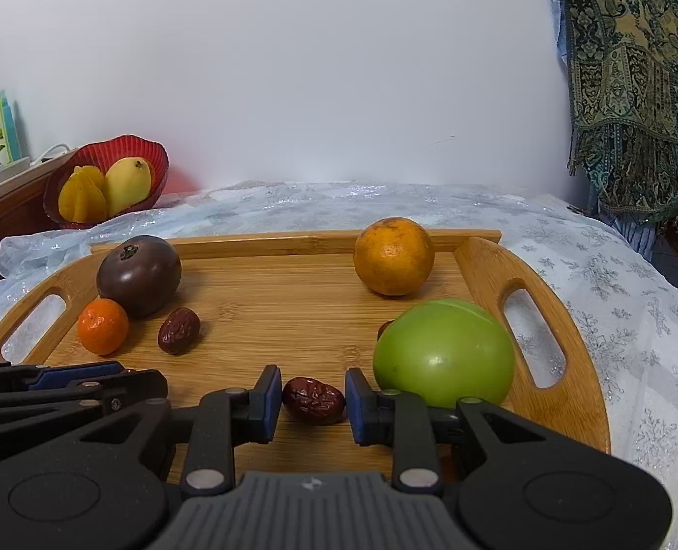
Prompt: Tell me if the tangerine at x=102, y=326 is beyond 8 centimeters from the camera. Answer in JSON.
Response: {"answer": true}

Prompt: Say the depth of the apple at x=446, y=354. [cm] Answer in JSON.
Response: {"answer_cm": 12.5}

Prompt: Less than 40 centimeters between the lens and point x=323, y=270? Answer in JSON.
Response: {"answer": true}

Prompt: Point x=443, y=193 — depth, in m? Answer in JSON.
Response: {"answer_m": 0.470}

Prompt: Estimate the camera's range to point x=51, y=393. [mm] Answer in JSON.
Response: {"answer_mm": 90}

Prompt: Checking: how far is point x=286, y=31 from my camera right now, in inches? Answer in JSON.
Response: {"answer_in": 19.4}

